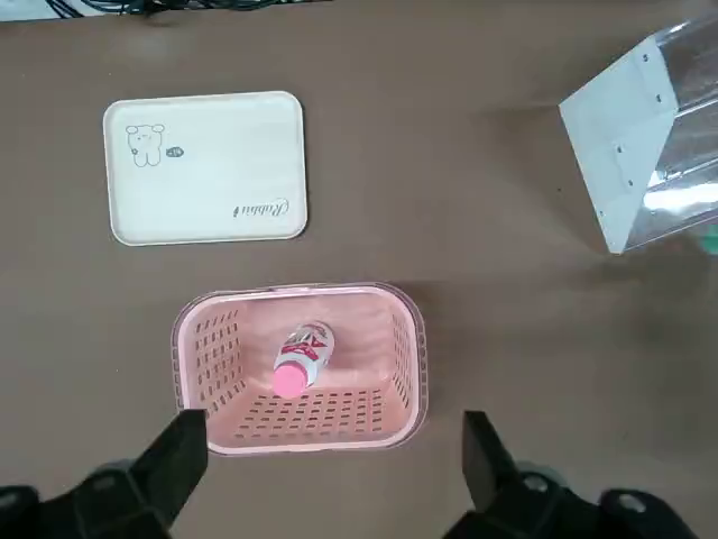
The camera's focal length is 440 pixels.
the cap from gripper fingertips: 13.2 inches
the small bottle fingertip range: 14.5 inches
